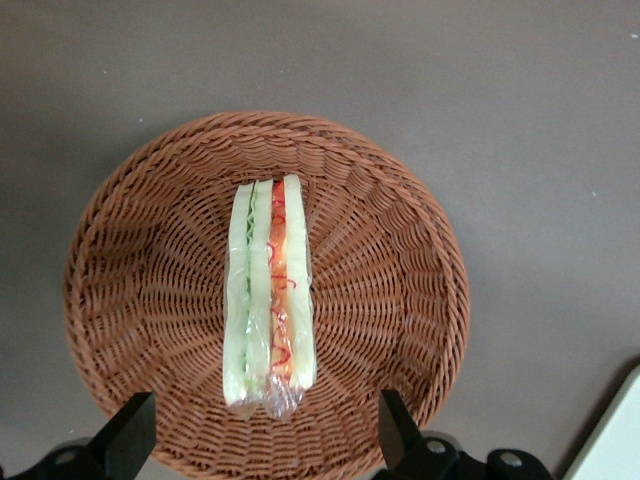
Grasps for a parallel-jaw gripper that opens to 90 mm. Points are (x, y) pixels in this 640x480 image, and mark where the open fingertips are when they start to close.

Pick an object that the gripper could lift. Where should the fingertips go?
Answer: [[197, 328], [342, 320]]

